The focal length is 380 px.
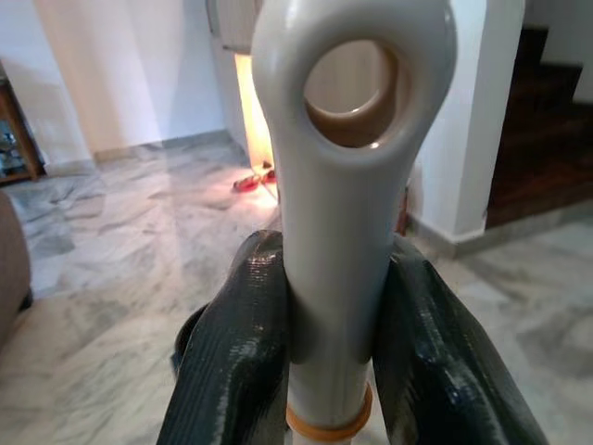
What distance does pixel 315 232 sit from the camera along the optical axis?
0.206 feet

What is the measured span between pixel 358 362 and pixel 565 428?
1.039 meters

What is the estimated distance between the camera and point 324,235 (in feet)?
0.205

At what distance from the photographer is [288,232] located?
68mm

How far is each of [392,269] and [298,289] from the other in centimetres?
2.0

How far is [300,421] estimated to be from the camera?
8.9 cm

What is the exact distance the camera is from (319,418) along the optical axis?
9.0 centimetres

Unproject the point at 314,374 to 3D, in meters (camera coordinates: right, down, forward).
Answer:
(0.003, 0.033, 0.081)

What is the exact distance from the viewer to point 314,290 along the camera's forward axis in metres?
0.069

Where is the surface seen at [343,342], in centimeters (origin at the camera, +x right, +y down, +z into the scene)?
(0.8, 2.5, 7.7)

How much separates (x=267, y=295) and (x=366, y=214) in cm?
2.2

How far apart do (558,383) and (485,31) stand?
0.923 meters

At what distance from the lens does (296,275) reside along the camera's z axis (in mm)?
70

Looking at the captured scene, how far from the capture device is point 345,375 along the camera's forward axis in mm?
84

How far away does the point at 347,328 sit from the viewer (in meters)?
0.074

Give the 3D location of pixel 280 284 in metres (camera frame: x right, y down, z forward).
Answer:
(-0.004, 0.012, 0.069)

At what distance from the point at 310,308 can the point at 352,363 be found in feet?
0.071
